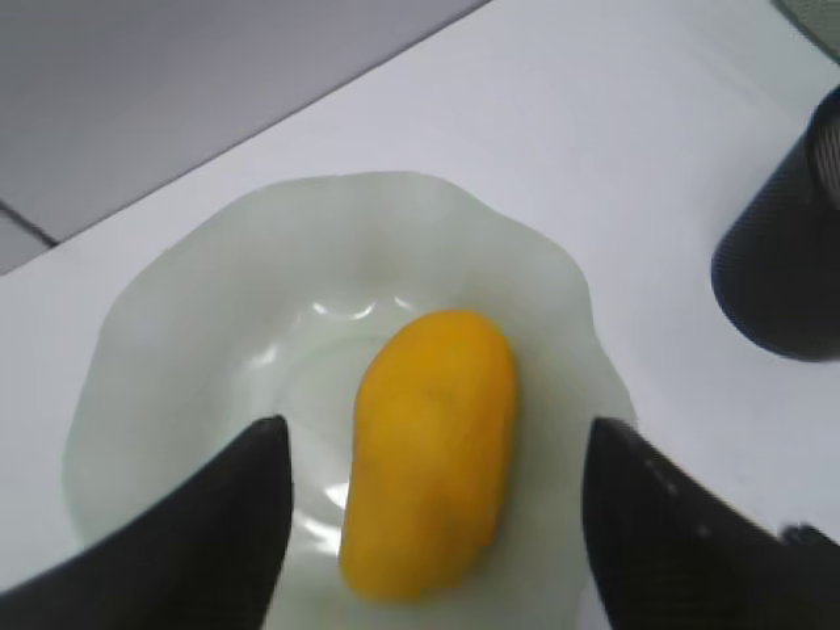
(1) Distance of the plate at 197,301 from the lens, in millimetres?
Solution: 282 mm
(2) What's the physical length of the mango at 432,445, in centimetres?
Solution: 10.8 cm
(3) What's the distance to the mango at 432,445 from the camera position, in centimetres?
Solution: 23.5 cm
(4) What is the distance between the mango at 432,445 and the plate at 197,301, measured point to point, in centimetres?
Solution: 12.3 cm
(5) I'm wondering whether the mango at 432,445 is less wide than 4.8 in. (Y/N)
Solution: Y
